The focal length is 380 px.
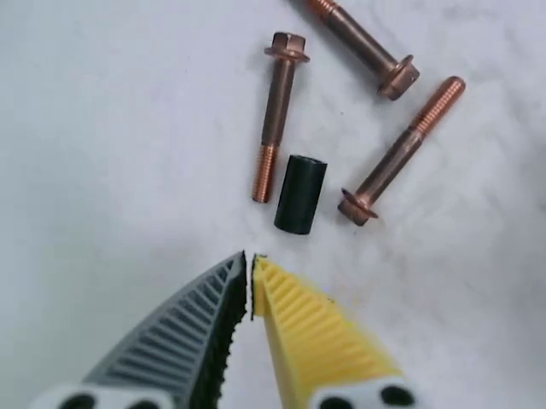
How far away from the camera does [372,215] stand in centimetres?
17.1

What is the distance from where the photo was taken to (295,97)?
0.579ft

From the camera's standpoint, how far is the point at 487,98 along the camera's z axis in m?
0.167

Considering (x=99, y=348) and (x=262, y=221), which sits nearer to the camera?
(x=262, y=221)

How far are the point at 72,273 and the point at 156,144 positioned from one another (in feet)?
0.284

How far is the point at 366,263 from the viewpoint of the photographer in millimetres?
186

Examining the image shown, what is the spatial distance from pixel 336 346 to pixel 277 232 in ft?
0.332

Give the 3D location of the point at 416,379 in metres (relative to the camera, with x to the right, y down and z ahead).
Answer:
(0.071, 0.087, 0.192)

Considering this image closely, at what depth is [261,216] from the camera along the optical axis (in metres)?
0.189

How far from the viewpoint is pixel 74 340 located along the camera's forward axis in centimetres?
21.7

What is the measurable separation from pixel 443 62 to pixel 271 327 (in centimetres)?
13.5

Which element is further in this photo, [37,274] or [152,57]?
[37,274]

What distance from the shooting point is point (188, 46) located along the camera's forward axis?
180 millimetres

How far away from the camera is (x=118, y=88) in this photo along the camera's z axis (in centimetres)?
18.8

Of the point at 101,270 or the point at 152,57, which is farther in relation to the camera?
the point at 101,270

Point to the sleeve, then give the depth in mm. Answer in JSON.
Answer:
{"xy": [301, 194], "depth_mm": 169}

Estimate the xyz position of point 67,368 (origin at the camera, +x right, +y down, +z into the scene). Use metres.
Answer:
(-0.118, 0.094, 0.220)

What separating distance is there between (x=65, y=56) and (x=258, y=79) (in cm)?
9.7
